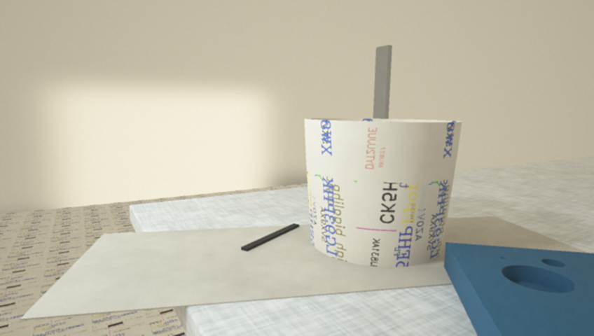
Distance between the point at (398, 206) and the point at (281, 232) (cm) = 16.8
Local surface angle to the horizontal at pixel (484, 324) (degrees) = 90
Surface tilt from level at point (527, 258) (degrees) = 0
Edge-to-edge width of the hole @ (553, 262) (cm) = 1.8
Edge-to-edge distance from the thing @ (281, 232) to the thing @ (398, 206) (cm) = 2.9
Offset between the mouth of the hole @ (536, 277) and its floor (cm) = 1.5
